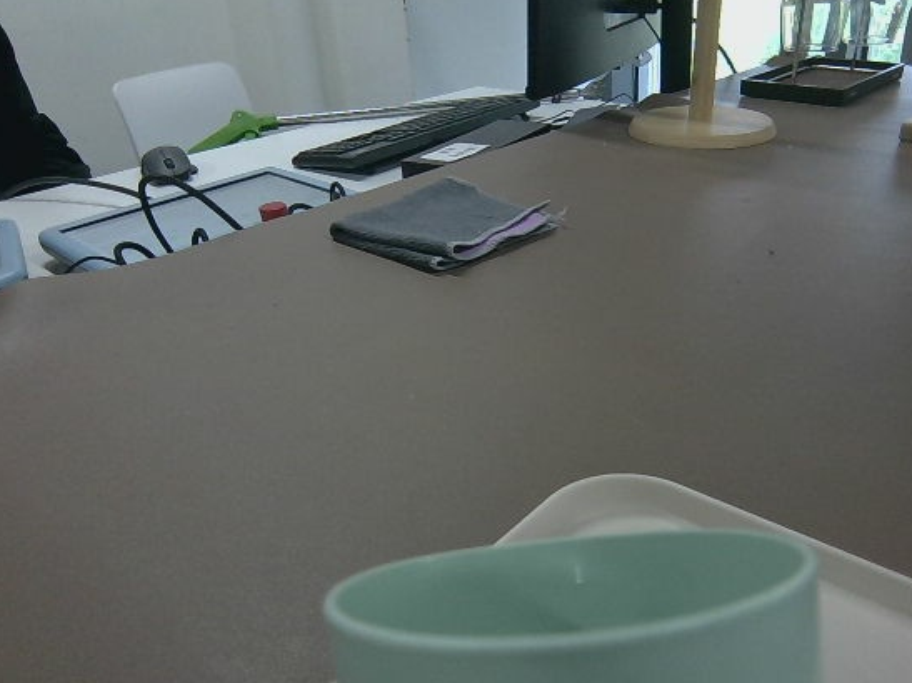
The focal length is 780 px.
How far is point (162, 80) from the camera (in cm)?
171.0
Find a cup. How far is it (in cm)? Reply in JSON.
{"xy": [662, 647], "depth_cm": 15.5}
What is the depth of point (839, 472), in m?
0.307
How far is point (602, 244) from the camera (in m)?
0.535
